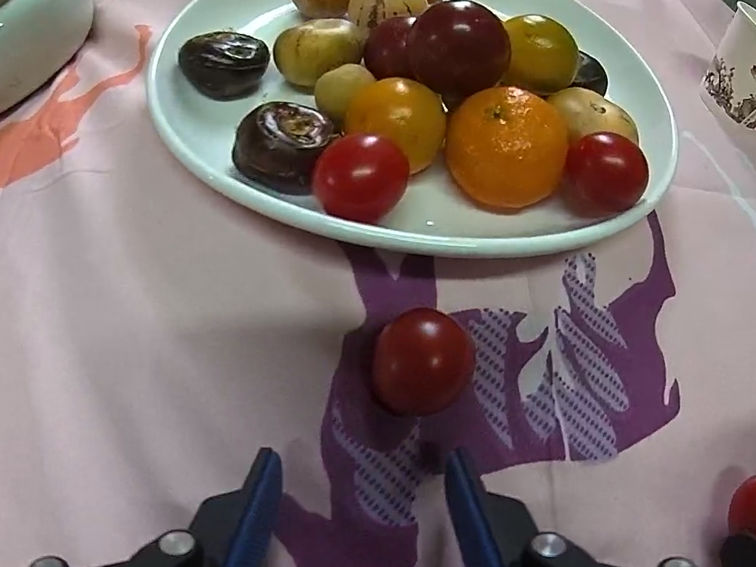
Input: What distance separates the loose tomato from the camera?
Output: approx. 126mm
Input: Measure the width of the loose tomato from the image.
Output: approx. 30mm
Input: Compute the norm of the vector from the loose tomato at (421, 362) to the pink worktop at (83, 331).
Output: approx. 123mm
Input: How far off is the pink worktop from whoever took this picture?
Output: approx. 147mm
